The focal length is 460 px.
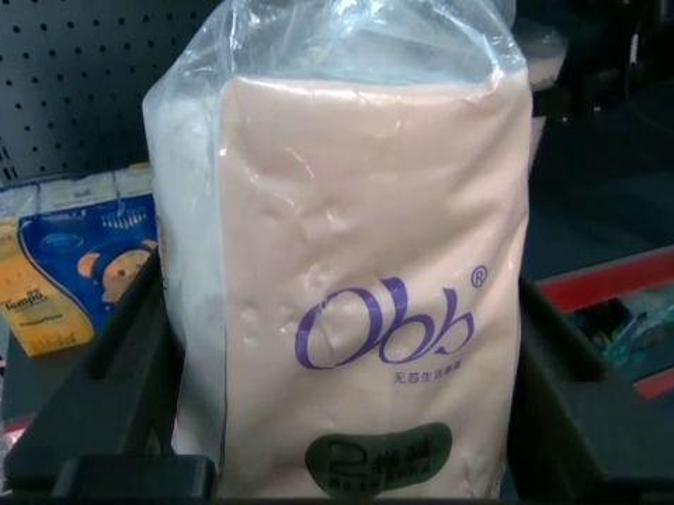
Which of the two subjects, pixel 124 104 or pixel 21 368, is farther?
pixel 124 104

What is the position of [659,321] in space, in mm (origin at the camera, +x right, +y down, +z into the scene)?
(557, 122, 857)

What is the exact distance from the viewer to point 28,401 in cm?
34.3

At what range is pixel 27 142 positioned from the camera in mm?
490

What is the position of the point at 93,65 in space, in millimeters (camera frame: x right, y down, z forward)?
(-261, -201, 474)

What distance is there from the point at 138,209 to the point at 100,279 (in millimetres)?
71

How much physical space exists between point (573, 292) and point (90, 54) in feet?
1.86

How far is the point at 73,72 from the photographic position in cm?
47.0

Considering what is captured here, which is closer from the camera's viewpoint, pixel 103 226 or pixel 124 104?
pixel 103 226

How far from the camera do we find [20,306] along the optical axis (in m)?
0.33

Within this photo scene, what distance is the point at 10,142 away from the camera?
0.48 meters

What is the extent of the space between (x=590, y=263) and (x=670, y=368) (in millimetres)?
586

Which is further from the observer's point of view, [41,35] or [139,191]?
[41,35]

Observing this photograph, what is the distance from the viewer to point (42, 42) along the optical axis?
17.46 inches

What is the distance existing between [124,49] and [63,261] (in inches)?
10.95

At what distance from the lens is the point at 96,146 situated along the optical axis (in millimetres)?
525

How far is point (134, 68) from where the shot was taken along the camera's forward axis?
49.5 centimetres

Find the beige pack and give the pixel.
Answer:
(364,211)
